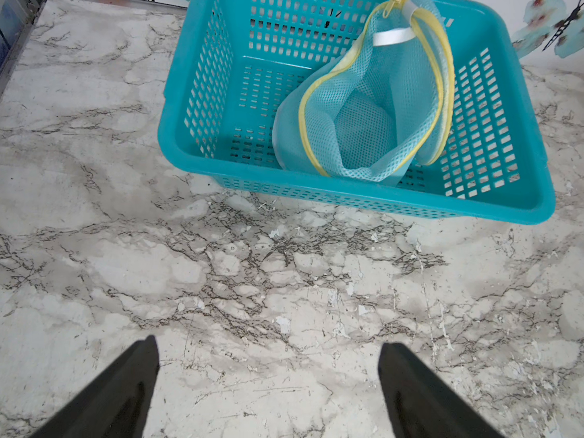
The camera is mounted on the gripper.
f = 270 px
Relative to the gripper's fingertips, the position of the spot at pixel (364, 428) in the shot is lower.
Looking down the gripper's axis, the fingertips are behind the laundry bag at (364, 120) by 0.29 metres.
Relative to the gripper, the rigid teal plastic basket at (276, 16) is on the right.
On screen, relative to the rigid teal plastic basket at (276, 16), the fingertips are lower.
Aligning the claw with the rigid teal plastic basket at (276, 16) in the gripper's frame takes 0.01 metres to the right and 0.13 metres up.
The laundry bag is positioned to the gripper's right.
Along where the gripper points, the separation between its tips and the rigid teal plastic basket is 0.35 metres.
